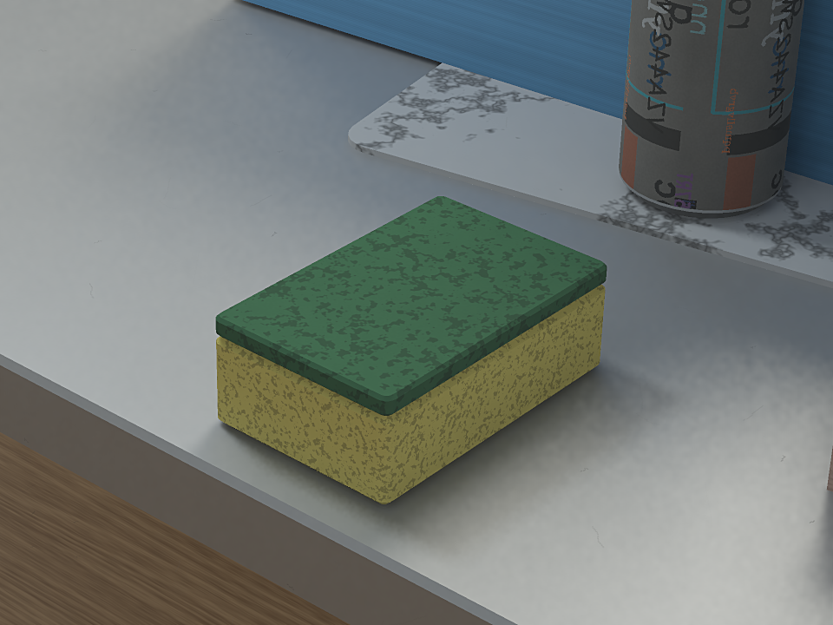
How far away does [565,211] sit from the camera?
744 millimetres

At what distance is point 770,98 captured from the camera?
2.354ft

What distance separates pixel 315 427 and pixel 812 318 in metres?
0.169

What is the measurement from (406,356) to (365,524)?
4.5 centimetres

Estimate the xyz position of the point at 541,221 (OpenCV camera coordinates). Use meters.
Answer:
(0.040, -0.029, 0.737)

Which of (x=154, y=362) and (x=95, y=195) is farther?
(x=95, y=195)

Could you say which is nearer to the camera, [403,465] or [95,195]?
[403,465]

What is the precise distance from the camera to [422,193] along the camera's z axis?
29.61 inches

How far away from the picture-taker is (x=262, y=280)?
2.299 ft

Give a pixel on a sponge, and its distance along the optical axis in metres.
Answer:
(409, 345), 0.605 metres

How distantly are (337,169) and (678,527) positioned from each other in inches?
8.55

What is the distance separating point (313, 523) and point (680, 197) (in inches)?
7.70

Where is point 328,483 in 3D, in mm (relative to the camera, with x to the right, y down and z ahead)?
(-23, 45, 610)

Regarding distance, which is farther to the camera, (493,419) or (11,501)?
(11,501)

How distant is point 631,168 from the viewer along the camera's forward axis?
741 mm

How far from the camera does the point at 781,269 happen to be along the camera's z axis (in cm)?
71.2

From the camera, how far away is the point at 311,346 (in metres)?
0.604

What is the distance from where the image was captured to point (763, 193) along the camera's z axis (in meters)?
0.735
